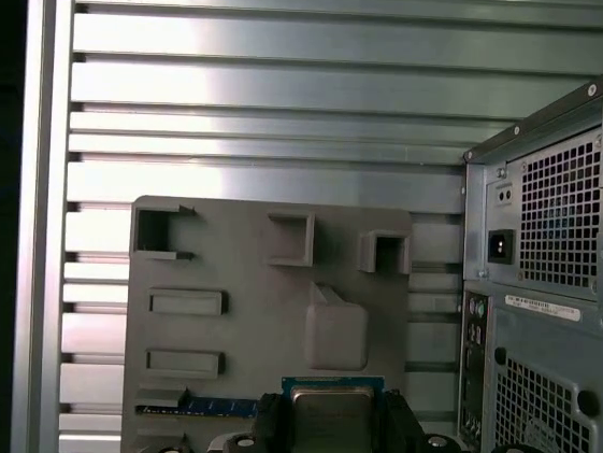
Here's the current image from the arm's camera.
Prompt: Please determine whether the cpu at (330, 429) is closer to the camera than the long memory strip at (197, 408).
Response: Yes

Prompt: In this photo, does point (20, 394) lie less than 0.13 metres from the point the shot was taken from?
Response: No

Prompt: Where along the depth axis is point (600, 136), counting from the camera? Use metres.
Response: 0.201 metres

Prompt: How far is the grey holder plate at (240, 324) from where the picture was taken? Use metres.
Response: 0.327 metres

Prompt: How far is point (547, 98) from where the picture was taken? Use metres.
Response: 0.347 metres

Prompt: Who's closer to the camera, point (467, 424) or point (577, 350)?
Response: Point (577, 350)

